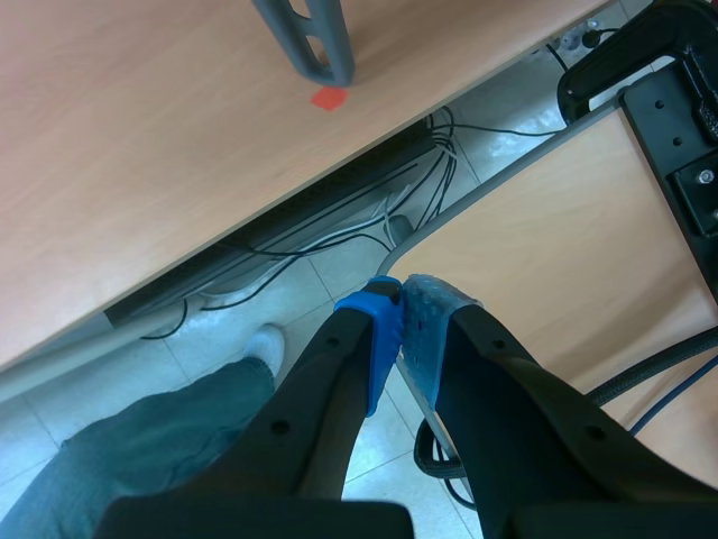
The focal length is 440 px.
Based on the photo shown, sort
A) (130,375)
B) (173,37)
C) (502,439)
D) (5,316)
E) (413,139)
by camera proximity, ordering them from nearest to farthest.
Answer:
(502,439)
(173,37)
(5,316)
(413,139)
(130,375)

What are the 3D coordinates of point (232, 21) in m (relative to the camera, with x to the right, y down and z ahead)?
(-0.105, -0.208, 0.354)

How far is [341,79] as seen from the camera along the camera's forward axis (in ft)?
1.035

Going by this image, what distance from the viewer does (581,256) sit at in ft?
1.135

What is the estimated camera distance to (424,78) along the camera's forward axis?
351mm

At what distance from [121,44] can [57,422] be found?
1139 mm

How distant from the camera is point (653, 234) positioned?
34.2 cm

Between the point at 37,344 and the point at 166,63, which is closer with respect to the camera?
the point at 166,63

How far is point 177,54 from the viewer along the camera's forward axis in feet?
1.178

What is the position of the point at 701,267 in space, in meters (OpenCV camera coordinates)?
(0.264, -0.008, 0.339)

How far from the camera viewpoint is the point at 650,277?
34.6 cm

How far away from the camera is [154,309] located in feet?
1.950

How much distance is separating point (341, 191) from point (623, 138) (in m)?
0.300

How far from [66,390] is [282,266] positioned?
25.97 inches

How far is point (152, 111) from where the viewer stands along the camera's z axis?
0.366 m

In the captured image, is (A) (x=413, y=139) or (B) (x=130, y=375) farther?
(B) (x=130, y=375)

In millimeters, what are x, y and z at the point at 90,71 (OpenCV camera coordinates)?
(-228, -174, 365)

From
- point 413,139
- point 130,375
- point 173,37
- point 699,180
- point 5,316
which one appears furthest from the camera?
point 130,375

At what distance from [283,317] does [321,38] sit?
872 millimetres

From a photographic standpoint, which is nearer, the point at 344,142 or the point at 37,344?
the point at 344,142

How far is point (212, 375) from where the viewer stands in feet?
3.145

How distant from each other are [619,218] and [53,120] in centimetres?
47.3

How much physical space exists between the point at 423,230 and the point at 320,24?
0.171 m
